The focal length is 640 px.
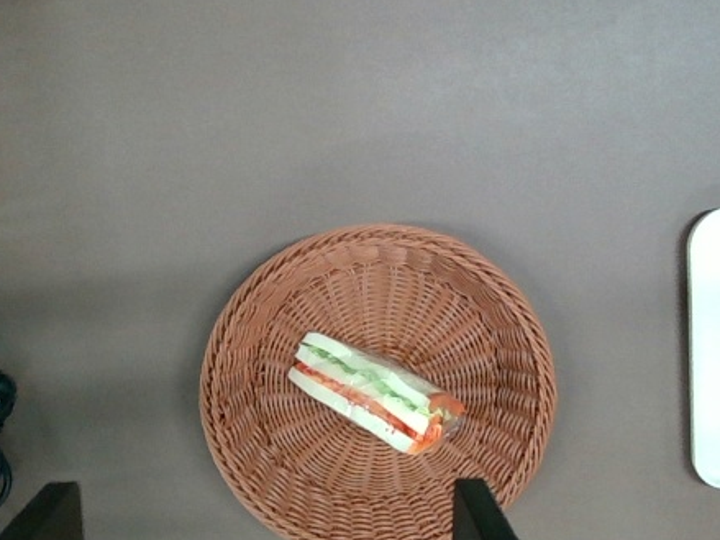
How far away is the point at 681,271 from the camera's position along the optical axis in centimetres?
56.6

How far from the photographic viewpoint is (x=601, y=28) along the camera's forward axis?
529 mm

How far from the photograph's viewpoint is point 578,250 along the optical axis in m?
0.56

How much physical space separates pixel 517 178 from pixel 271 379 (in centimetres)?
27.7

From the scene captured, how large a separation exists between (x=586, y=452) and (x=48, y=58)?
588 mm

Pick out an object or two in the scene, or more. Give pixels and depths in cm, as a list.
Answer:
- basket (264, 368): 56.1 cm
- sandwich (379, 393): 47.6 cm

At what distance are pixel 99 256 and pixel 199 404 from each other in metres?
0.16

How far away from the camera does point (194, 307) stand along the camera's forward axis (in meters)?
0.56

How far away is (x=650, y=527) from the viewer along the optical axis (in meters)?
0.61

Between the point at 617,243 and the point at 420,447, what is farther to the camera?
the point at 617,243

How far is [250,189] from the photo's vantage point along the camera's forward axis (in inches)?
21.41

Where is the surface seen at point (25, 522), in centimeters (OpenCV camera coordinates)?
(-6.5, 4.9, 12.2)

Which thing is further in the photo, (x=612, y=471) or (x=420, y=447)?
(x=612, y=471)

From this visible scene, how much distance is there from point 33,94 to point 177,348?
9.72 inches

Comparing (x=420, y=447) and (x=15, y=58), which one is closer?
(x=420, y=447)

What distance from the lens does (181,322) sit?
1.845 feet

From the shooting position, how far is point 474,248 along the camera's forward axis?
0.56 metres

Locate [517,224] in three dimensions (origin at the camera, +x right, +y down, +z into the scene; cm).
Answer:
(13.6, -4.0, 55.5)
